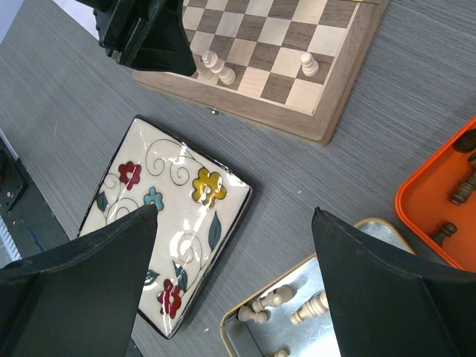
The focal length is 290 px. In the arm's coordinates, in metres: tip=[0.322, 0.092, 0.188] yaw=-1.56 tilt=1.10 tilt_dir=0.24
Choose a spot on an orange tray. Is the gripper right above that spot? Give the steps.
Orange tray: pixel (424, 206)
Spot straight below the gripper: (304, 222)
Offset right in the image ≈ 0.110 m
Offset up in the image ≈ 0.013 m
Image right, in the arm's axes = (cos(yaw), sin(yaw)) = (cos(-1.56), sin(-1.56)) = (0.011, -1.000)
Image up, in the arm's axes = (-sin(yaw), cos(yaw)) = (1.000, 0.011)
Move = offset right * image right + offset up * image up = 0.110 * (0.011, -1.000) + 0.013 * (1.000, 0.011) = (0.014, -0.110) m
Target = tip + move = (0.322, 0.092) + (0.014, -0.110) = (0.336, -0.018) m
Distance to move = sqrt(0.014^2 + (-0.110)^2) = 0.111 m
Lined up (within 0.02 m)? 0.111 >= 0.02, so no
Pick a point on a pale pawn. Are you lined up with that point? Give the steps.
Pale pawn: pixel (281, 295)
Spot straight below the gripper: (304, 222)
Offset right in the image ≈ -0.019 m
Offset up in the image ≈ -0.071 m
Image right, in the arm's axes = (cos(yaw), sin(yaw)) = (cos(-1.56), sin(-1.56)) = (0.011, -1.000)
Image up, in the arm's axes = (-sin(yaw), cos(yaw)) = (1.000, 0.011)
Move = offset right * image right + offset up * image up = -0.019 * (0.011, -1.000) + (-0.071) * (1.000, 0.011) = (-0.071, 0.018) m
Target = tip + move = (0.322, 0.092) + (-0.071, 0.018) = (0.251, 0.110) m
Distance to move = sqrt((-0.071)^2 + 0.018^2) = 0.073 m
Lined up (within 0.02 m)? 0.073 >= 0.02, so no
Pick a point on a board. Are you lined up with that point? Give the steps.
Board: pixel (260, 37)
Spot straight below the gripper: (304, 222)
Offset right in the image ≈ -0.035 m
Offset up in the image ≈ 0.205 m
Image right, in the arm's axes = (cos(yaw), sin(yaw)) = (cos(-1.56), sin(-1.56)) = (0.011, -1.000)
Image up, in the arm's axes = (-sin(yaw), cos(yaw)) = (1.000, 0.011)
Move = offset right * image right + offset up * image up = -0.035 * (0.011, -1.000) + 0.205 * (1.000, 0.011) = (0.205, 0.037) m
Target = tip + move = (0.322, 0.092) + (0.205, 0.037) = (0.527, 0.129) m
Distance to move = sqrt(0.205^2 + 0.037^2) = 0.208 m
Lined up (within 0.02 m)? 0.208 >= 0.02, so no
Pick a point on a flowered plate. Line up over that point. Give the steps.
Flowered plate: pixel (201, 198)
Spot straight below the gripper: (304, 222)
Offset right in the image ≈ -0.120 m
Offset up in the image ≈ 0.028 m
Image right, in the arm's axes = (cos(yaw), sin(yaw)) = (cos(-1.56), sin(-1.56)) = (0.011, -1.000)
Image up, in the arm's axes = (-sin(yaw), cos(yaw)) = (1.000, 0.011)
Move = offset right * image right + offset up * image up = -0.120 * (0.011, -1.000) + 0.028 * (1.000, 0.011) = (0.027, 0.120) m
Target = tip + move = (0.322, 0.092) + (0.027, 0.120) = (0.349, 0.212) m
Distance to move = sqrt(0.027^2 + 0.120^2) = 0.123 m
Already lined up (within 0.02 m)? 0.123 >= 0.02, so no
